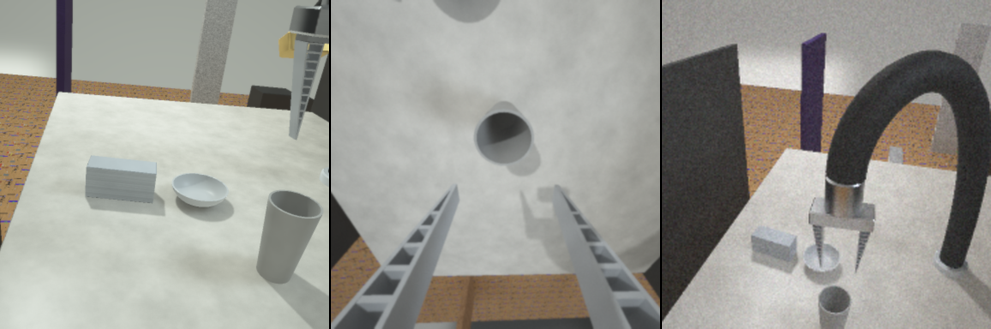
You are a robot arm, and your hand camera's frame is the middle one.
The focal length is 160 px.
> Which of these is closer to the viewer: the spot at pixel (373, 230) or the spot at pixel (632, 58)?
spot at pixel (632, 58)
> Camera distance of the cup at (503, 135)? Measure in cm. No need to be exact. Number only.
25
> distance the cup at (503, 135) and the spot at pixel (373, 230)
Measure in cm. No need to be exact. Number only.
43
